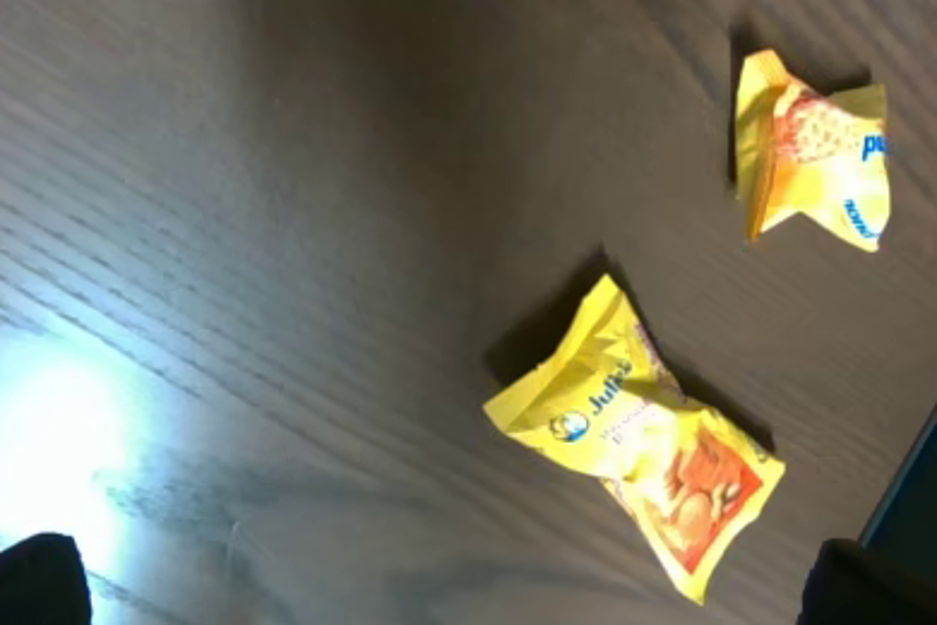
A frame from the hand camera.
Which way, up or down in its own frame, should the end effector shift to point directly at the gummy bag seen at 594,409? down
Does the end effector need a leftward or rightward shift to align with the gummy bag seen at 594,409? right
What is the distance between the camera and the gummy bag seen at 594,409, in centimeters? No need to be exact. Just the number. 27
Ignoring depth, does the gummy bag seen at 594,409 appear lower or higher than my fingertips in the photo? higher
